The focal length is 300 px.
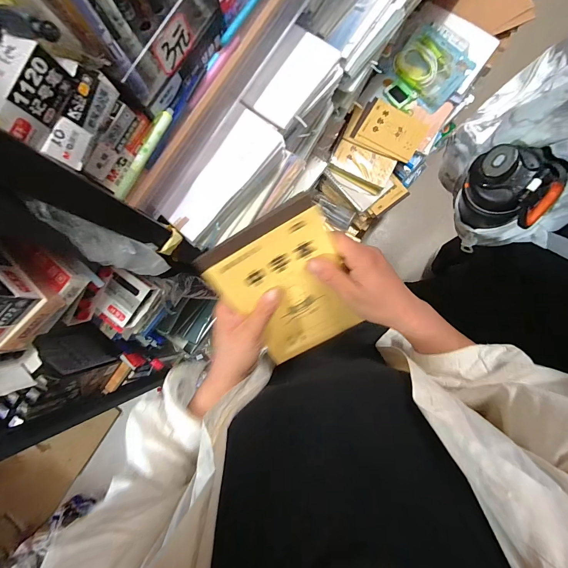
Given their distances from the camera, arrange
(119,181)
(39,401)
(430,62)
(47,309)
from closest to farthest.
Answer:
(47,309)
(119,181)
(39,401)
(430,62)

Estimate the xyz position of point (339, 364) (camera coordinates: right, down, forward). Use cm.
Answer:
(7.0, 10.1, 38.1)

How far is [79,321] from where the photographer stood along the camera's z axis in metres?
0.413

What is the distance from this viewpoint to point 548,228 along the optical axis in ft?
1.355

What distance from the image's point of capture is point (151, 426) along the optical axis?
34.1 cm

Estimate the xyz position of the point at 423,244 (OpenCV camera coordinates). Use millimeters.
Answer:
(658, -185, 1440)

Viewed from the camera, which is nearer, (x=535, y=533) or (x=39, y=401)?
(x=535, y=533)

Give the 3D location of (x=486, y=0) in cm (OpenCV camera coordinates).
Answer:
(57.9, -81.0, 86.9)

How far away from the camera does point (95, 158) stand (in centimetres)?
29.9

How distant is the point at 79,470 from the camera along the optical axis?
1.364 metres

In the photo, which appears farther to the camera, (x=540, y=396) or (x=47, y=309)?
(x=47, y=309)

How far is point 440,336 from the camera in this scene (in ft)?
1.052

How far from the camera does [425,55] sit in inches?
33.76

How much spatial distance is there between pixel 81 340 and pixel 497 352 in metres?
0.666

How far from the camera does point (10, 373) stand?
1.060 feet

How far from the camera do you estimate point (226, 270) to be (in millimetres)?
308

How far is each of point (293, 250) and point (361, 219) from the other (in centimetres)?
66.3

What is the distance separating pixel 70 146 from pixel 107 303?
0.235m

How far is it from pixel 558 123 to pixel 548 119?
0.035ft

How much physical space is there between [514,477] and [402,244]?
1.432 metres

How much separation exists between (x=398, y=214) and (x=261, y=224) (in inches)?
52.13

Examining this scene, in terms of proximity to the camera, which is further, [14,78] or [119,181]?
[119,181]

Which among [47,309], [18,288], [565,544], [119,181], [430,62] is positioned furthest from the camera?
[430,62]
